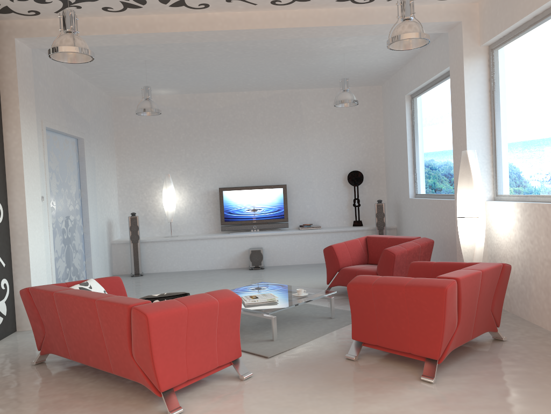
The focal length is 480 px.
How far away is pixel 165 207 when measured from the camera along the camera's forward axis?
9409mm

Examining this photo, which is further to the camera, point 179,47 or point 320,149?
point 320,149

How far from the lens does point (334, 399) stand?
10.7 ft

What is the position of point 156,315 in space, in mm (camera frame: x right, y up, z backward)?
(-773, -703, -3110)

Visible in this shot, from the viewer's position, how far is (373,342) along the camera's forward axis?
3.94 m

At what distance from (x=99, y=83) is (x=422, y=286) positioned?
701 centimetres

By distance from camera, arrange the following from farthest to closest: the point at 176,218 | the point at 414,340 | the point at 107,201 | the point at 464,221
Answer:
the point at 176,218 → the point at 107,201 → the point at 464,221 → the point at 414,340

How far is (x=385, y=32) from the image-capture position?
19.0ft

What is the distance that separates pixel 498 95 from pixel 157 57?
4.68m

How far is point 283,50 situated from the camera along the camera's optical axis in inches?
277

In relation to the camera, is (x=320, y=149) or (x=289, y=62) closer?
(x=289, y=62)

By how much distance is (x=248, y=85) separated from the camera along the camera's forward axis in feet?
30.1

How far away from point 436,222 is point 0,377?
19.2 ft

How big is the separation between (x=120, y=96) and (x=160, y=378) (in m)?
7.63

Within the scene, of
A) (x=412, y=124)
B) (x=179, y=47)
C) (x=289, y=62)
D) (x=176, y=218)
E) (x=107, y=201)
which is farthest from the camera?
(x=176, y=218)

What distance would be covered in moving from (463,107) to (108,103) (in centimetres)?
673

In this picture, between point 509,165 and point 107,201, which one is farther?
point 107,201

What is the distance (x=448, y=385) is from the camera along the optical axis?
339 cm

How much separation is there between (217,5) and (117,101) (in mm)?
5106

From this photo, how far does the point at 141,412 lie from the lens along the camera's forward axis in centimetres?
322

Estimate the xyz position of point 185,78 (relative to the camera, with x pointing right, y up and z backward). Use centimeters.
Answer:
(-159, 226, -843)

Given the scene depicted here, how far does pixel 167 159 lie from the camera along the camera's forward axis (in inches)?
382

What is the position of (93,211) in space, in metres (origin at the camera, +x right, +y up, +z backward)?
(-3.13, -0.08, -8.20)
